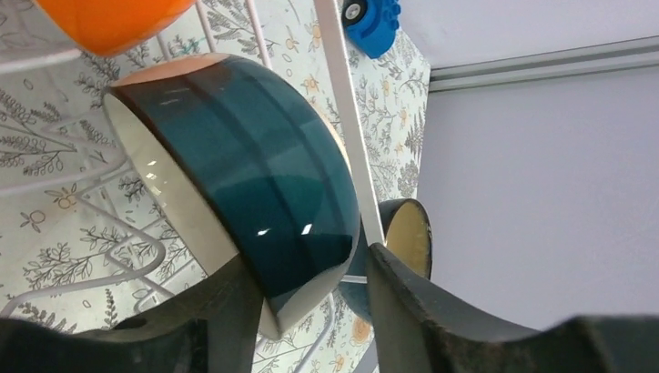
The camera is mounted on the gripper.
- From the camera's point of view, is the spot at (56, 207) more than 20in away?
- No.
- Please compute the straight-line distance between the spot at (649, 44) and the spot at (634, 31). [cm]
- 2.9cm.
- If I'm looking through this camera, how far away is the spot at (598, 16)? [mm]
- 437mm.
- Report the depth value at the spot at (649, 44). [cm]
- 46.7cm.
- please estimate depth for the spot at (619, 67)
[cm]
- 48.9cm.
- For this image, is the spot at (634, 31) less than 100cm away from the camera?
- Yes.
